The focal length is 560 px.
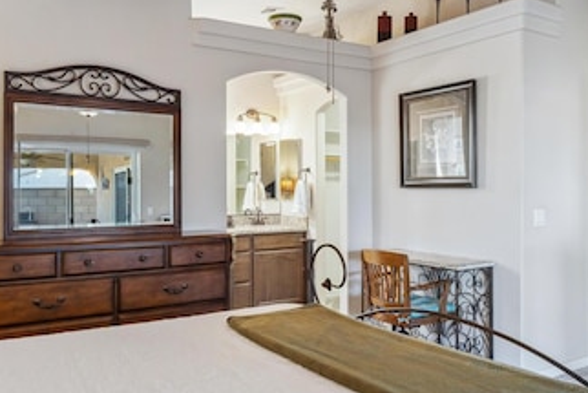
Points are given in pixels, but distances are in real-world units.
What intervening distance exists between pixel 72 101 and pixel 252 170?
2.73 metres

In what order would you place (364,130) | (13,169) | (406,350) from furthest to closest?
(364,130) > (13,169) > (406,350)

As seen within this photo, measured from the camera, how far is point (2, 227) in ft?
12.1

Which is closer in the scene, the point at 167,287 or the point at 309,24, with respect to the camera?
the point at 167,287

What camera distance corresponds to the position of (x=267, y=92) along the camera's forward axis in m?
6.33

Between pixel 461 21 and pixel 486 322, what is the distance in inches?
86.2

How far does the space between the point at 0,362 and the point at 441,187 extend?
329 centimetres

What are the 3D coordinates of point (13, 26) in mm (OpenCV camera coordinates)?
(-1816, -1109, 3704)

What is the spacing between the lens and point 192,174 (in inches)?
167

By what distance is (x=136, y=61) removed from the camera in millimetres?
4063

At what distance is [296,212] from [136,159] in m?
2.35

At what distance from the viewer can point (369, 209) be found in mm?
5081

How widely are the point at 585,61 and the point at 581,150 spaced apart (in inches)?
25.6

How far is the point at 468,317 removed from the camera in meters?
3.90

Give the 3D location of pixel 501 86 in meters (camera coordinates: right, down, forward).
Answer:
(1.46, -0.77, 3.84)

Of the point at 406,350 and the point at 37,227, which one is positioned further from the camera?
the point at 37,227

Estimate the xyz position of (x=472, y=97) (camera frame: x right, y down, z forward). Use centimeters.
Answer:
(130, -72, 400)

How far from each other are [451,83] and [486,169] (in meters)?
0.73

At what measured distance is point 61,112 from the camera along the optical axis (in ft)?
12.6

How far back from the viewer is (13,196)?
12.1 feet

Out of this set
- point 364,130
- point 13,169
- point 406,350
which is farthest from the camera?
point 364,130

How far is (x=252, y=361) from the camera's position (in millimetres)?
1833

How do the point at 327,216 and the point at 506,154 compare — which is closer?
the point at 506,154
